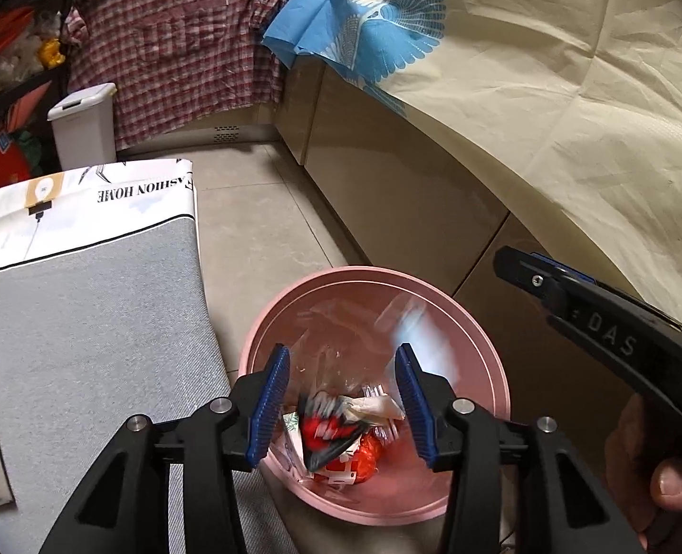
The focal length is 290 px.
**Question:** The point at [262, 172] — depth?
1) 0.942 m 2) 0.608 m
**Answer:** 1)

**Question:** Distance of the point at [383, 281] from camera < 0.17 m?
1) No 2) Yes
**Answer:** 1)

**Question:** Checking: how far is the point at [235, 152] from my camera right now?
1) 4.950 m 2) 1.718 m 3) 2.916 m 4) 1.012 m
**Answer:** 4)

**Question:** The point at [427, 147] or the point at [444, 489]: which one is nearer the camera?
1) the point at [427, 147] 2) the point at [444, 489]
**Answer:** 2)

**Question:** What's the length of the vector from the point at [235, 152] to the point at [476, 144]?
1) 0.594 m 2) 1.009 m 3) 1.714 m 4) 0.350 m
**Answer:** 2)

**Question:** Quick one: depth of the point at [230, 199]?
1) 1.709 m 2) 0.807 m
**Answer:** 2)

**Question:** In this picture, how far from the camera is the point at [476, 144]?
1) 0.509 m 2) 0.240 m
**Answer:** 2)

